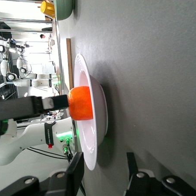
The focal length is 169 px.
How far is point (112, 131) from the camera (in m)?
0.27
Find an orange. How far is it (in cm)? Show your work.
Location: (81, 103)
Endpoints: (78, 87), (81, 120)
Apparent size = sqrt((81 - 78)**2 + (120 - 87)**2) = 33 px
Real size ~ 5.9 cm
Distance from the camera = focal length * real size / apparent size = 169 * 5.9 / 33 = 30.2 cm
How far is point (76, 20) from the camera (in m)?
0.51
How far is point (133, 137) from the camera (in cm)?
19.5
